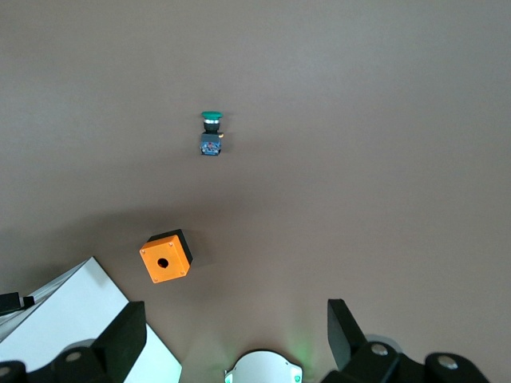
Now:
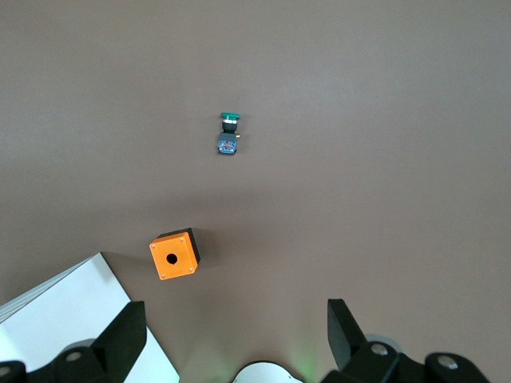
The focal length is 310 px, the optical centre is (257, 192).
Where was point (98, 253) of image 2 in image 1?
[91, 257]
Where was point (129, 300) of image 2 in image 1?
[127, 300]
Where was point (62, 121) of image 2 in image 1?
[38, 128]
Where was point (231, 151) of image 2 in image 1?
[215, 152]
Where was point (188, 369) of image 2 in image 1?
[189, 359]
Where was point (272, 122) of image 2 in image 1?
[256, 118]
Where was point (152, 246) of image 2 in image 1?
[142, 251]
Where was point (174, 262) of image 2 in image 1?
[165, 265]
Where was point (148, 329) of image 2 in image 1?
[148, 327]
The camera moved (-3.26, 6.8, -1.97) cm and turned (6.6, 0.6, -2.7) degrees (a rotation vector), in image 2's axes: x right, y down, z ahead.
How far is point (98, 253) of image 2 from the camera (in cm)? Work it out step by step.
Same point in image 1: (91, 257)
Lens distortion: small
Corrected for the turn = (91, 257) rotated by (-6.6, -0.6, 2.7) degrees = (78, 287)
Shift in y = 287 − 253 = 34 px
Pixels from centre = 287 − 192 = 95 px
Depth = (focal length × move down − pixels from centre × move ahead) / shift = (310 × 6.8 − 95 × (-1.97)) / 34 = (2108 − (-187.15)) / 34 = 2295.15 / 34 = 67.5 cm
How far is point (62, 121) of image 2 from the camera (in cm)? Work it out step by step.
Same point in image 1: (38, 128)
Lens distortion: small
Corrected for the turn = (38, 128) rotated by (-6.6, -0.6, 2.7) degrees = (40, 154)
Shift in y = 154 − 121 = 33 px
Pixels from centre = 154 − 192 = -38 px
Depth = (focal length × move down − pixels from centre × move ahead) / shift = (310 × 6.8 − (-38) × (-1.97)) / 33 = (2108 − 74.86) / 33 = 2033.14 / 33 = 61.6 cm
